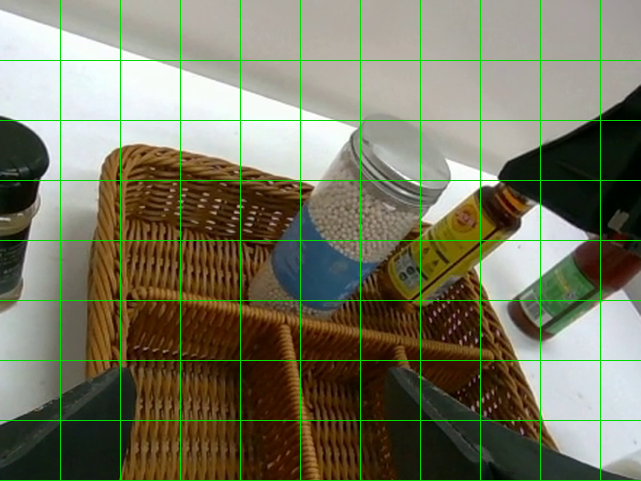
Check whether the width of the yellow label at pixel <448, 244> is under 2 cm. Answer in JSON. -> {"result": false}
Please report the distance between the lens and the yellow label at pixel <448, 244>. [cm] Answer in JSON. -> {"result_cm": 36.7}
